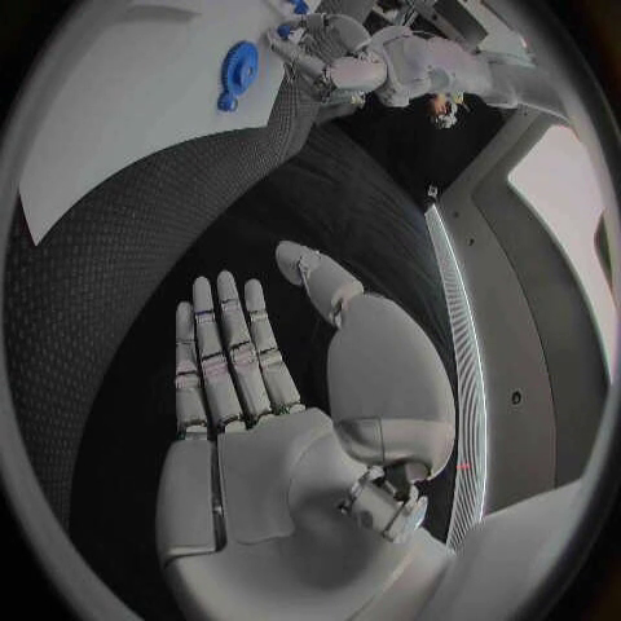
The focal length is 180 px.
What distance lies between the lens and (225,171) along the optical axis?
0.254 m

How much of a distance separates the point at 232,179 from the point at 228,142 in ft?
0.277

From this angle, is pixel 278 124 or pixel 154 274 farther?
pixel 278 124

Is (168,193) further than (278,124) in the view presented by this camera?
No

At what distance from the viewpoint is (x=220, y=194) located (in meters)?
0.283

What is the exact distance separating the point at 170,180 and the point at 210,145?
0.235ft

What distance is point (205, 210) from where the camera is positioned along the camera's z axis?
0.261m

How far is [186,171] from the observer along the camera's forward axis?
16.7cm

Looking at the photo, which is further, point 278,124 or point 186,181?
point 278,124

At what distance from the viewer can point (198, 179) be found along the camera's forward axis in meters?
0.199

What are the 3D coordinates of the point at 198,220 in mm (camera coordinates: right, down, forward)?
(-189, -126, 258)

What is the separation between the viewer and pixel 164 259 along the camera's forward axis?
0.214 m

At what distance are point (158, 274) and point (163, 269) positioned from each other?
12 millimetres

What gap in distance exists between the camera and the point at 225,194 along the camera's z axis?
0.983 feet

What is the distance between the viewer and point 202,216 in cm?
26.3

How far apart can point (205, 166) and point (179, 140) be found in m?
0.072

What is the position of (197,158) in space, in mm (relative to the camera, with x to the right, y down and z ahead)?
(-144, -161, 171)

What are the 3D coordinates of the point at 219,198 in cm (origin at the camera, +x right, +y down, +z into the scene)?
(-16.6, -17.1, 28.5)

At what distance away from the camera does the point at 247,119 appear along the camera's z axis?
0.694ft

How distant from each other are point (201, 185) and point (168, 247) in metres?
0.091

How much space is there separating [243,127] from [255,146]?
0.083 m
